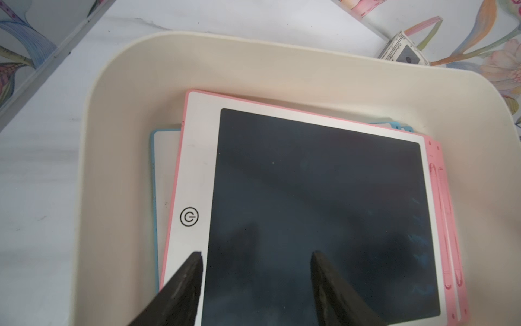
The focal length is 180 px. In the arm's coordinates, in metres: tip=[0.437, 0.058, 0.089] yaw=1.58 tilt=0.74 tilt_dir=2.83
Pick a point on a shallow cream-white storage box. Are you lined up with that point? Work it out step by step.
Shallow cream-white storage box: at (447, 102)
Going straight down, the gripper lands at: (241, 244)
Offset right in the image ≈ 0.233 m
Offset up in the image ≈ 0.133 m
Image right, in the arm's axes = (cos(yaw), sin(yaw)) = (cos(1.58), sin(1.58)) = (-0.009, 1.000)
Image up, in the arm's axes = (-sin(yaw), cos(yaw)) = (-1.000, -0.009)
Move = offset right × image right + offset up × image up = 0.233 × (-0.009, 1.000) + 0.133 × (-1.000, -0.009) = (-0.135, 0.232) m
Goal = tip + move = (0.437, 0.058) + (-0.135, 0.232) = (0.302, 0.290) m
Distance to move = √((-0.135)² + 0.232²) = 0.268 m
Lined up (within 0.02 m)? 0.268 ≥ 0.02, so no
